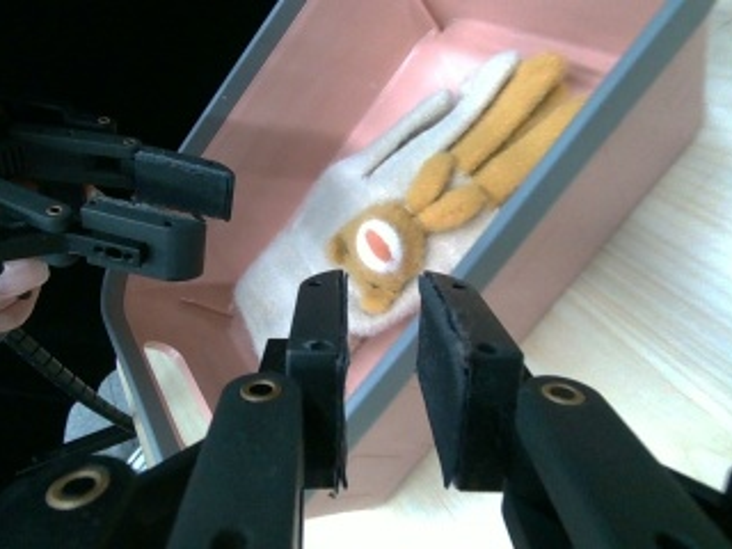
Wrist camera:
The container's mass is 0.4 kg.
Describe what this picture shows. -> Black robotic grippers are positioned around a pink bin with a grey rim, which holds a light grey fuzzy glove with tan fingers and a bear face on it.
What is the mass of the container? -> The container's mass is 0.4 kg.
what depth is the point at (476, 122) at -> The point at (476, 122) is at a depth of 23.7cm.
Depth of the point at (669, 202) from the viewer? -> By my estimate, the point at (669, 202) is 20.8cm from the camera.
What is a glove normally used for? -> Keeping a hand warm
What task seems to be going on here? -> Grippers seem to be putting a soft item into a container or taking it out.
